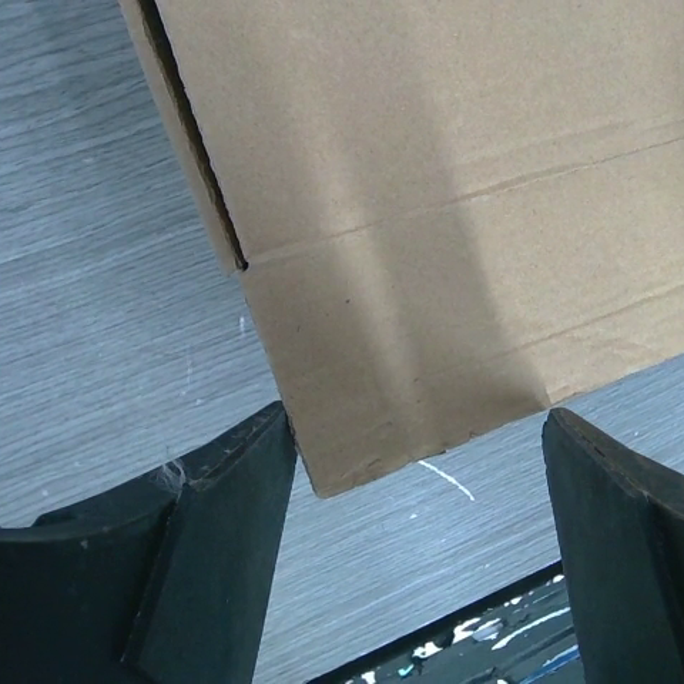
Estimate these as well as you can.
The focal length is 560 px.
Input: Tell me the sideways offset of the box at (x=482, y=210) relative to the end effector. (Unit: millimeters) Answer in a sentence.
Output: For the fingers to line up with the box at (x=482, y=210), the hand should shift 17 mm right.
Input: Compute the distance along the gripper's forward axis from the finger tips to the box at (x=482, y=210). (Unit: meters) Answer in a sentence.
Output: The forward distance from the fingertips along the gripper's pointing direction to the box at (x=482, y=210) is 0.031 m.
